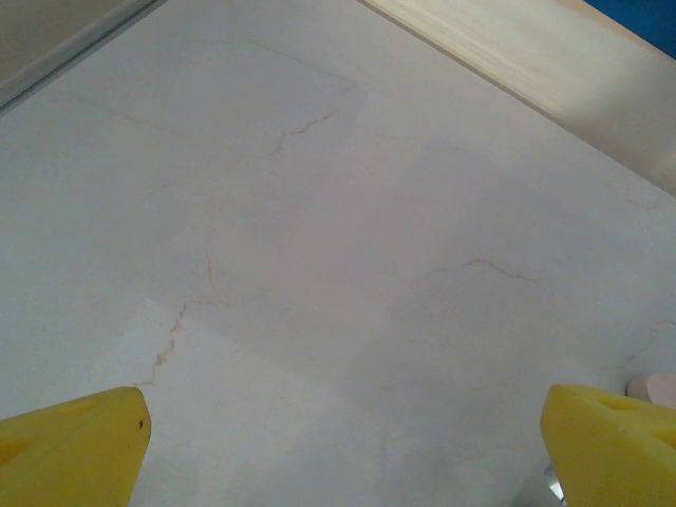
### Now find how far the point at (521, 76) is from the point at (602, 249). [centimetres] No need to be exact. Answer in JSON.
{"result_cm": 26}

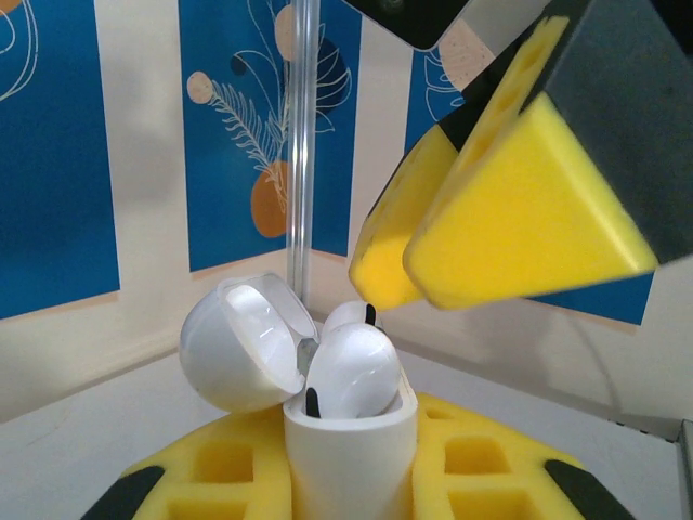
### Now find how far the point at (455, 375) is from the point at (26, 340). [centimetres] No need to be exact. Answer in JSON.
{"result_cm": 62}

